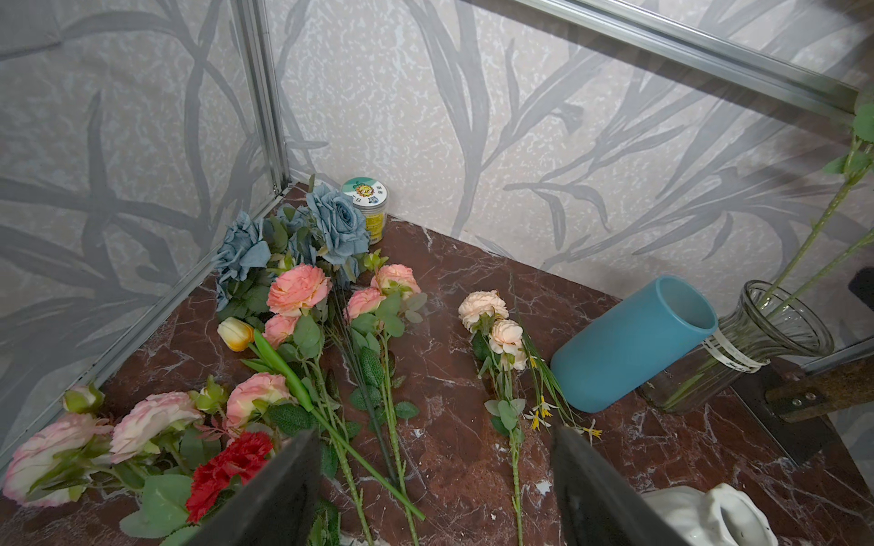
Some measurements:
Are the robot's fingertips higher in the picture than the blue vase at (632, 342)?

No

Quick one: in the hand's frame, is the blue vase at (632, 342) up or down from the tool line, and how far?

0.143 m down

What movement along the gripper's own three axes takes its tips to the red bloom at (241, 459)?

0.171 m to the left, 0.172 m down, 0.108 m forward

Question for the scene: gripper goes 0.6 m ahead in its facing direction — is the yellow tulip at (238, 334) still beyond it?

No

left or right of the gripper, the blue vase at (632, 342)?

Right

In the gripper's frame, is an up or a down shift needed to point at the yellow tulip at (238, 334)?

Down

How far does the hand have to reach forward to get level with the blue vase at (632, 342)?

0.223 m

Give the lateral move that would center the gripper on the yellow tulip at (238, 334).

0.247 m to the left

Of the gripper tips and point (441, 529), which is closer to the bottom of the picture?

Point (441, 529)

